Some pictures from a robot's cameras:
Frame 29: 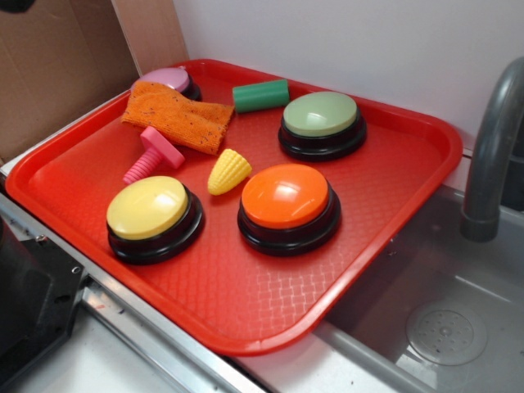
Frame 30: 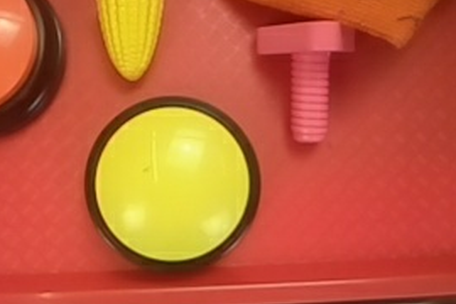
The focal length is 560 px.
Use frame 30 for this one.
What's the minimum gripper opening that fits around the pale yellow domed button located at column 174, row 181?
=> 0.082 meters
